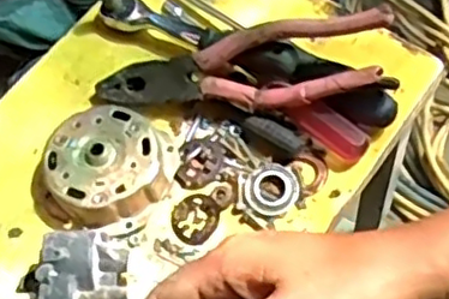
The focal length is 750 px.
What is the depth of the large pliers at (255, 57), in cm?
47.8
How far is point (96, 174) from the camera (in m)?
0.456
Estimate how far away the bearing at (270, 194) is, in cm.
47.8
